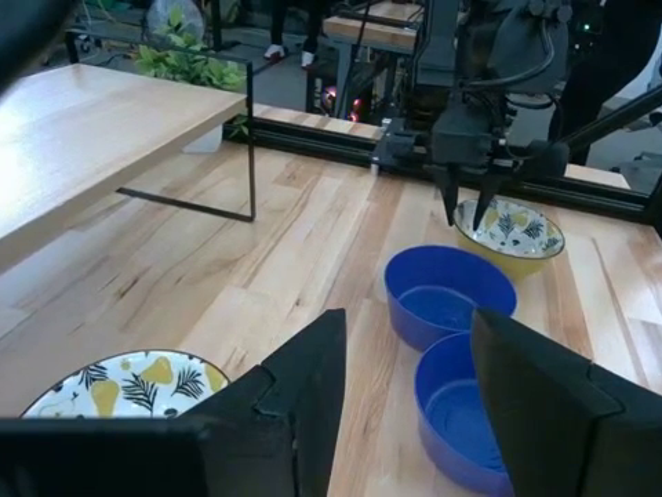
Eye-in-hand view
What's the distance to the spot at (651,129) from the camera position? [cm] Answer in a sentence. The spot at (651,129) sits about 331.9 centimetres away.
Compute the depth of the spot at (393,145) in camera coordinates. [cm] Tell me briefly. Estimated at 66.8 centimetres.
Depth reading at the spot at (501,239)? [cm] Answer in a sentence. I'd say 51.5 centimetres.
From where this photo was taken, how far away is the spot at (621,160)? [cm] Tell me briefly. Somewhere near 302.0 centimetres.
